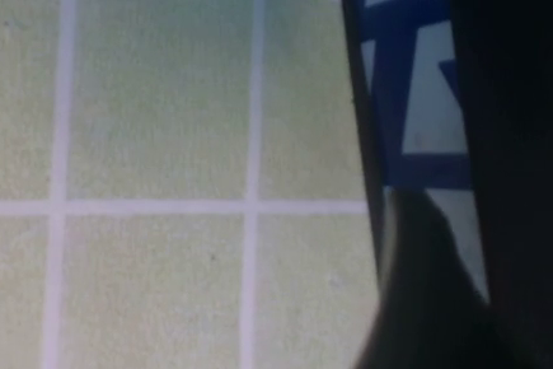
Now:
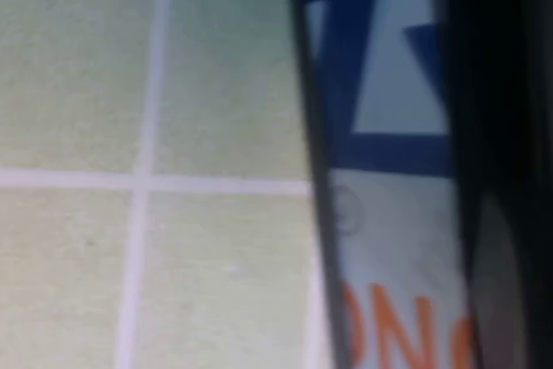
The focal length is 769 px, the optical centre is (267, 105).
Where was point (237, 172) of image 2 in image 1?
[328, 195]
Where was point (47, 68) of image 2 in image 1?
[170, 117]
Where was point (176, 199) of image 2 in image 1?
[279, 219]
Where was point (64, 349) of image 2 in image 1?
[198, 347]
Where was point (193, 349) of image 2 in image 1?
[304, 348]
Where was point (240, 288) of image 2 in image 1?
[340, 295]
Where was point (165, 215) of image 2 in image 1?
[272, 233]
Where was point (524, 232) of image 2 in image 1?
on the gripper
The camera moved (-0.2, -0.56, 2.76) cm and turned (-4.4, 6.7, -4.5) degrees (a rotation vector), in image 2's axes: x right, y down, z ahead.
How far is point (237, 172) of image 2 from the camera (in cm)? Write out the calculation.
In image 1: (328, 195)
Lens distortion: small
Without the rotation = (328, 195) rotated by (4.4, -6.7, 4.5) degrees = (233, 136)
Shift in y = 136 - 172 = -36 px
Pixels from centre = 136 - 105 = 31 px
Depth = (focal length · move down - pixels from centre · move ahead) / shift = (769 · (-0.56) - 31 · 2.76) / (-36) = (-430.64 - 85.56) / (-36) = -516.2 / (-36) = 14.3 cm
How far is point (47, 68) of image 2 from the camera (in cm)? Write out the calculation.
In image 1: (170, 117)
Lens distortion: small
Without the rotation = (170, 117) rotated by (4.4, -6.7, 4.5) degrees = (78, 46)
Shift in x = 78 - 47 = 31 px
Pixels from centre = 78 - 267 = -189 px
Depth = (focal length · move right - pixels from centre · move ahead) / shift = (769 · (-0.2) - (-189) · 2.76) / 31 = (-153.8 - (-521.64)) / 31 = 367.84 / 31 = 11.9 cm
